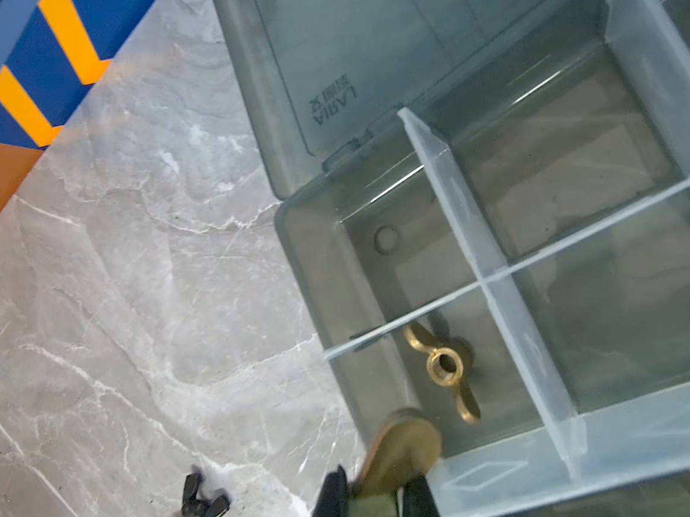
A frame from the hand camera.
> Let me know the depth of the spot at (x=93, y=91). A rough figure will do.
approx. 34 cm
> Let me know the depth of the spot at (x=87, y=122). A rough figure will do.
approx. 35 cm
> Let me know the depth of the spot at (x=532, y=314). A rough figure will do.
approx. 17 cm
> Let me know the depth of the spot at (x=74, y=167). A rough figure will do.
approx. 36 cm
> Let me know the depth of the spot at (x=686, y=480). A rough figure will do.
approx. 14 cm
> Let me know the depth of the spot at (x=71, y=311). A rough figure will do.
approx. 37 cm
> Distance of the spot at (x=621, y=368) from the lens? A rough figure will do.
approx. 15 cm
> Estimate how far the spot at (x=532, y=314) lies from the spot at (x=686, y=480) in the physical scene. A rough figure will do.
approx. 8 cm
